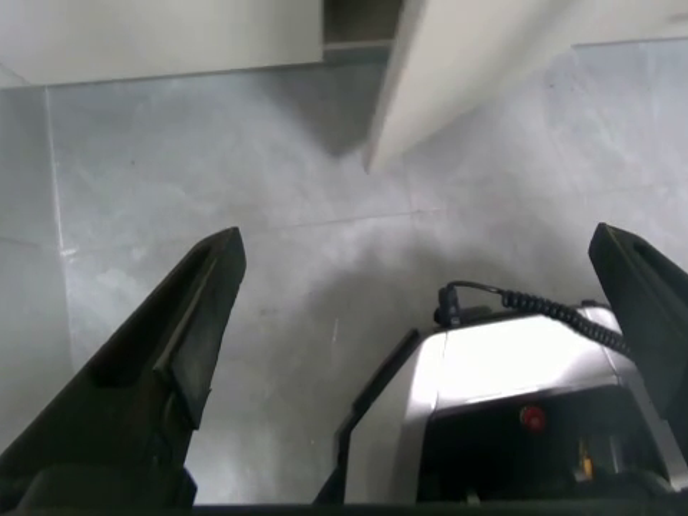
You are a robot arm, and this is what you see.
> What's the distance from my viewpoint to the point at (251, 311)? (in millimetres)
754 mm
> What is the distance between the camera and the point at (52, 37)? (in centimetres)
49.6 cm
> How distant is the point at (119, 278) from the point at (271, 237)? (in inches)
9.3 in
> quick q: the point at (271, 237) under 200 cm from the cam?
yes
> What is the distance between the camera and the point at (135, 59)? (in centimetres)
54.7 cm
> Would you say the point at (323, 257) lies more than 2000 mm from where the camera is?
no
